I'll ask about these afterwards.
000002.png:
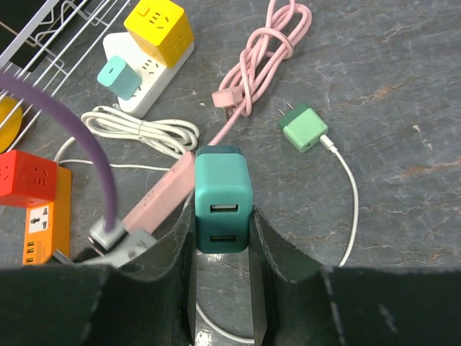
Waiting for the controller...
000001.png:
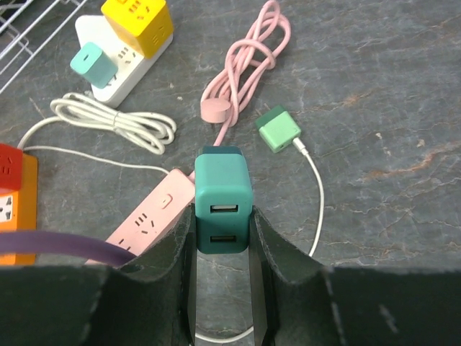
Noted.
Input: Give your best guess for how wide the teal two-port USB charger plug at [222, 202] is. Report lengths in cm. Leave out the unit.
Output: 2.6
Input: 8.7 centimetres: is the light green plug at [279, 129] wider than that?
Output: No.
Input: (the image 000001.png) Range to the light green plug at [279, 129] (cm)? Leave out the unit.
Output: 33.8
